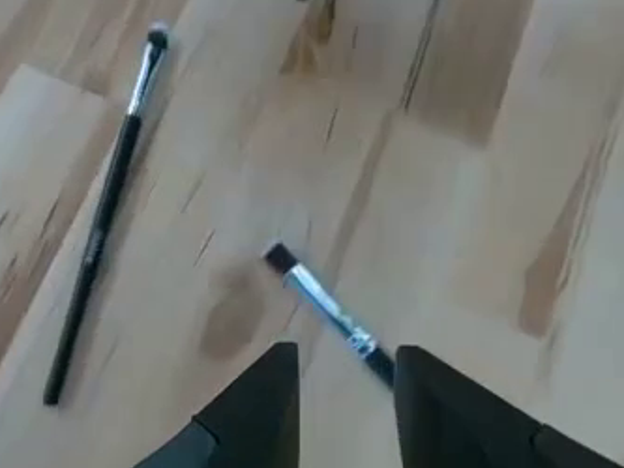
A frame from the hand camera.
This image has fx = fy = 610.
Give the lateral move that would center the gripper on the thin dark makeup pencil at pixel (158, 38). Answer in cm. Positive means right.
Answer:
-6.5
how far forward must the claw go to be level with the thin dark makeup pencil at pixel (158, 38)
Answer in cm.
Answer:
14.8
